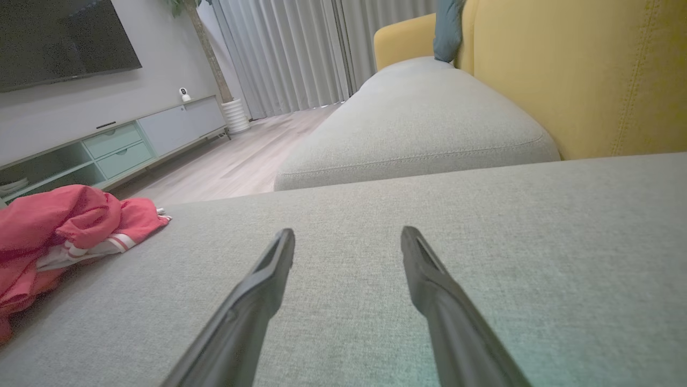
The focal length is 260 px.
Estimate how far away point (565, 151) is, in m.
0.446
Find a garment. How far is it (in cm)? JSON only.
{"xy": [59, 230], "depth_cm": 25.7}
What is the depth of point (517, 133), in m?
0.442
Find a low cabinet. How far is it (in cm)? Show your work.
Position in the image: (107, 145)
Opposite edges: (100, 131), (119, 183)
Span in pixels = sqrt((119 - 100)^2 + (183 - 131)^2) = 55 px
Real span: about 37.2 cm
Depth = focal length * real span / span in pixels = 260 * 37.2 / 55 = 175.9 cm
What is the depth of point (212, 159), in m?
2.378
